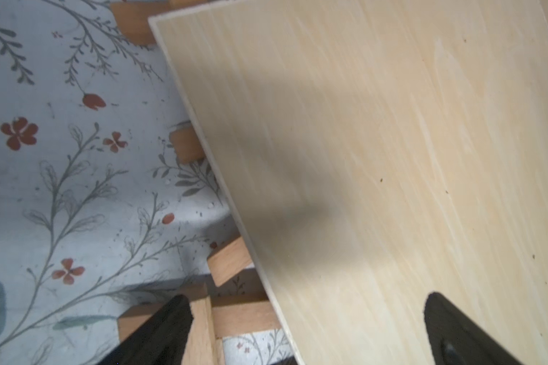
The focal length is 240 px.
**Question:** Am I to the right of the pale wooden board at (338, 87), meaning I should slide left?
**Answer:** No.

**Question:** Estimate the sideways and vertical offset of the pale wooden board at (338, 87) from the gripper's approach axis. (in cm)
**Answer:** 2.1 centimetres right, 6.2 centimetres up.

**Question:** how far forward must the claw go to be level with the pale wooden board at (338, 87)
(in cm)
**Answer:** 9.4 centimetres.

